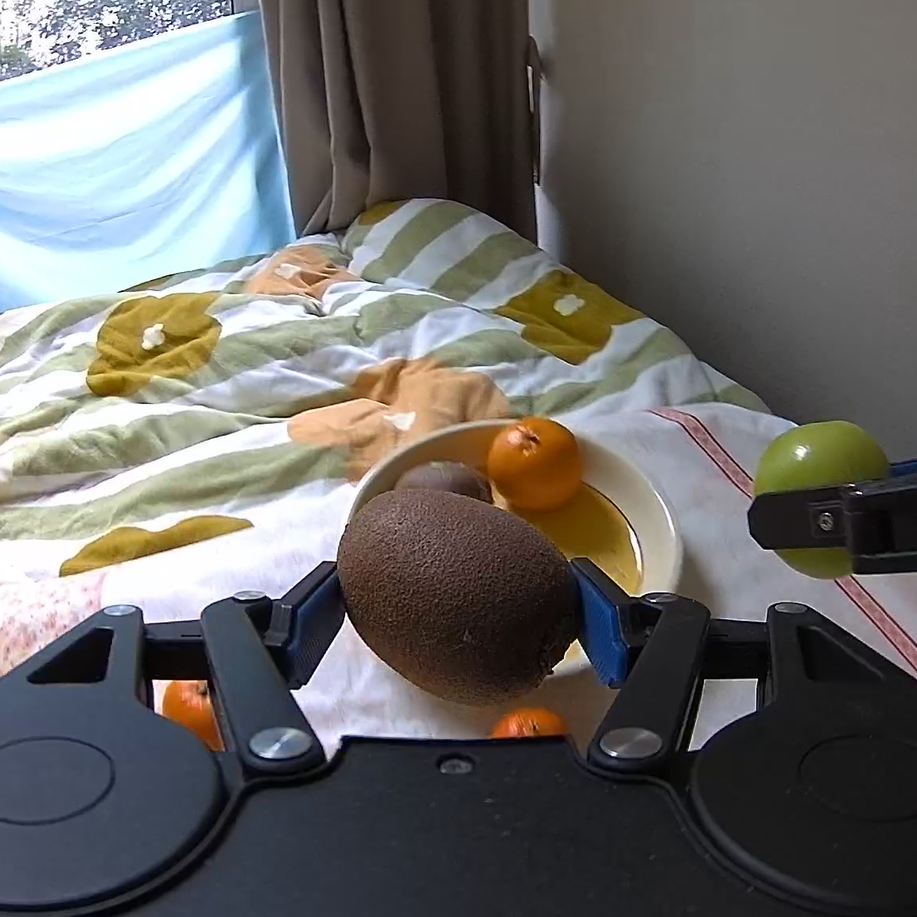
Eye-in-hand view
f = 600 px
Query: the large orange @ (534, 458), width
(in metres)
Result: 0.059 metres
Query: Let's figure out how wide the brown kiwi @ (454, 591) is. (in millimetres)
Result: 57 millimetres
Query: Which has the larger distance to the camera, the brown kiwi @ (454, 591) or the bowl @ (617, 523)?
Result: The bowl
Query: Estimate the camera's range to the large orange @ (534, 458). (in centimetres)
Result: 35.4 centimetres
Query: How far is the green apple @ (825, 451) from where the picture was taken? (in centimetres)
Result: 16.5 centimetres
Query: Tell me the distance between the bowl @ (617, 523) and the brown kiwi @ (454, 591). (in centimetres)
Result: 26.4 centimetres
